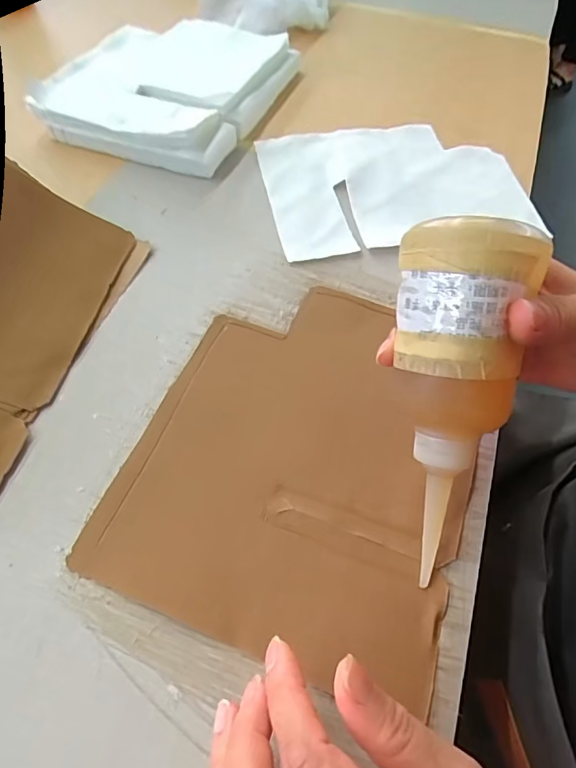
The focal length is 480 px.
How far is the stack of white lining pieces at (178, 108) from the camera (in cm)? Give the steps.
Edges: (37, 82), (259, 122)
Real size ≈ 23.7 cm
Size in the image = √((259 − 37)² + (122 − 82)²) = 226 px
Depth = focal length × real size / size in the image = 480 × 23.7 / 226 = 50.3 cm
